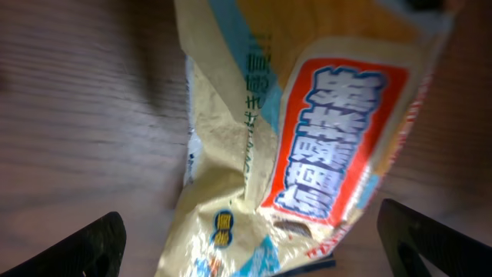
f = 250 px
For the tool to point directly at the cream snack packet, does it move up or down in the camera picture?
up

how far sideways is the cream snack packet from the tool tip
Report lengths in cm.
2.3 to the right

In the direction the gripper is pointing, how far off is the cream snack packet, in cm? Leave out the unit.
1.8

